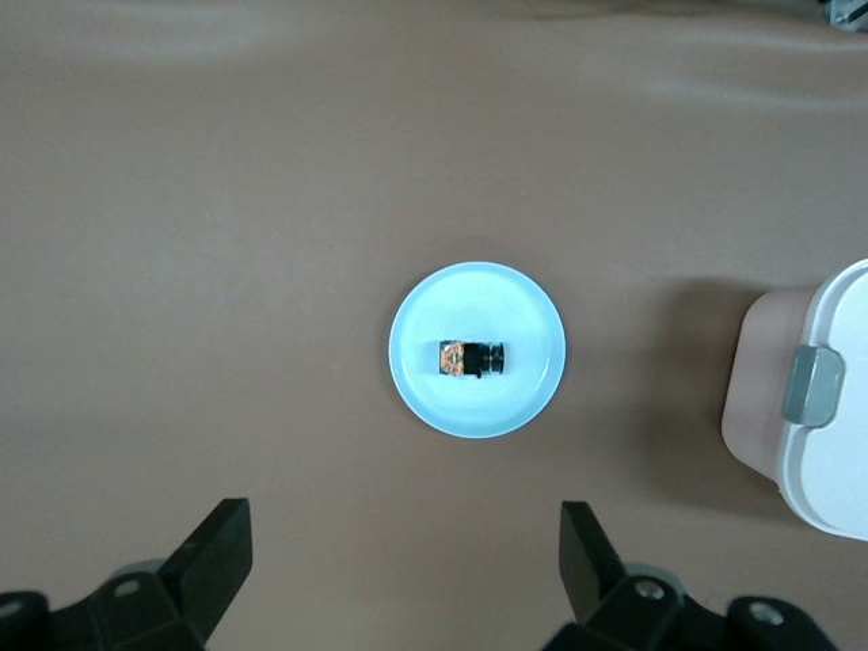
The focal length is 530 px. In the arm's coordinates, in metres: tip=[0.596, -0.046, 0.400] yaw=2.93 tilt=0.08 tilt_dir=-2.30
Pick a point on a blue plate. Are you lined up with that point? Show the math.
Blue plate: pixel (471, 301)
Going straight down, the gripper lands at: (414, 384)
Offset right in the image ≈ 0.062 m
Offset up in the image ≈ 0.086 m
Image right, in the arm's axes = (cos(yaw), sin(yaw)) = (cos(2.93), sin(2.93)) = (-0.978, 0.210)
Image up, in the arm's axes = (-sin(yaw), cos(yaw)) = (-0.210, -0.978)
Move = offset right · image right + offset up · image up = 0.062 · (-0.978, 0.210) + 0.086 · (-0.210, -0.978) = (-0.079, -0.071) m
Target = tip + move = (0.596, -0.046) + (-0.079, -0.071) = (0.517, -0.117) m
Distance to move = √((-0.079)² + (-0.071)²) = 0.106 m
Lined up (within 0.02 m)? 0.106 ≥ 0.02, so no
